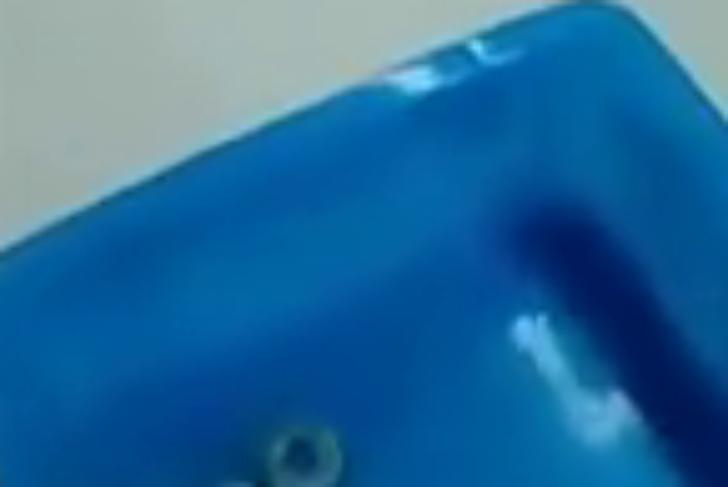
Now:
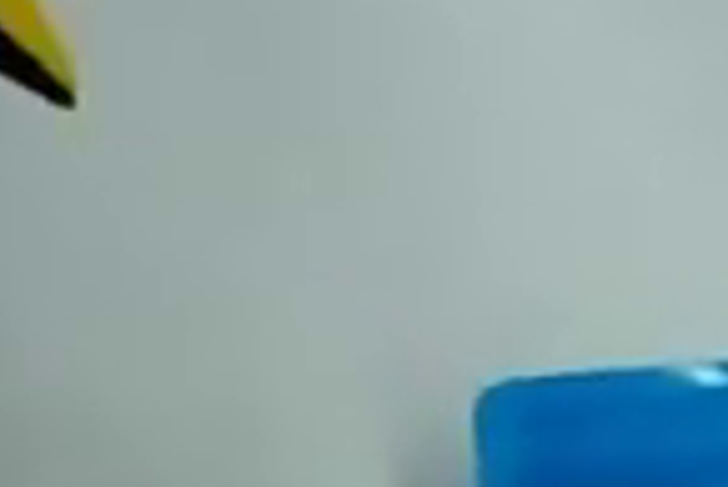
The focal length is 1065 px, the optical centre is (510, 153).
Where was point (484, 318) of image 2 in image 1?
[49, 174]
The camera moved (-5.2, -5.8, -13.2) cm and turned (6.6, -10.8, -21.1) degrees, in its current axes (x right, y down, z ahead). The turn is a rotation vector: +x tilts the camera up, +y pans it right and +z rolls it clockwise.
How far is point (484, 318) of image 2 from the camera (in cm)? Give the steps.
Same point in image 1: (49, 174)
Lens distortion: too large to triangulate
Estimated depth ≈ 37.5 cm
